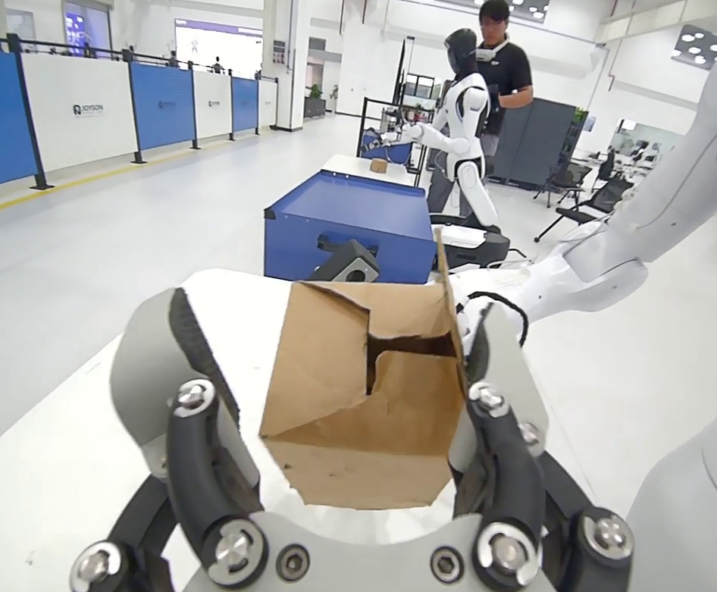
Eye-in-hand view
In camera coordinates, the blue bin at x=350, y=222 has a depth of 88.6cm.
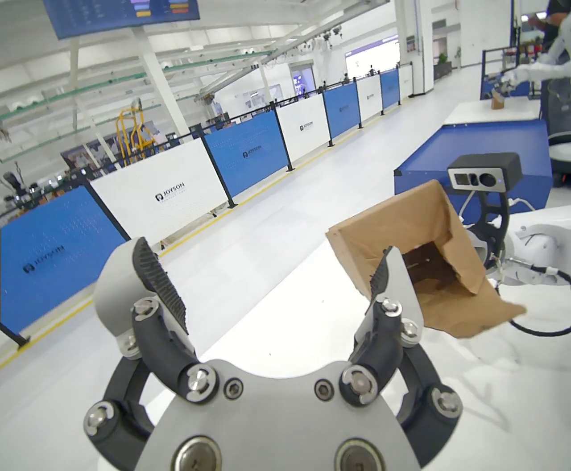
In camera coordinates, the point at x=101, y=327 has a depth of 180.8cm.
